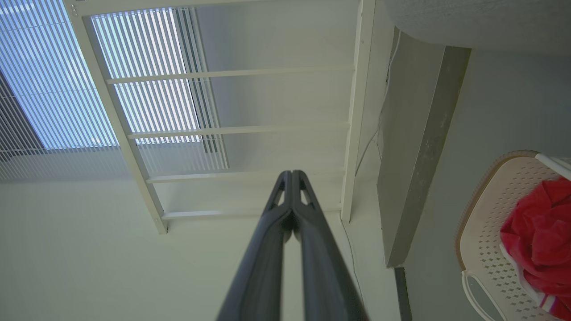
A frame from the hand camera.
Give the pixel coordinates of the basket. If something is missing from the image, reply "skip".
x=486, y=236

Give me the range from the camera to the spot at x=337, y=197. Measure in millimeters.
1000mm

Which of the spot at x=259, y=27 and the spot at x=330, y=214 is the camera farther from?
the spot at x=330, y=214

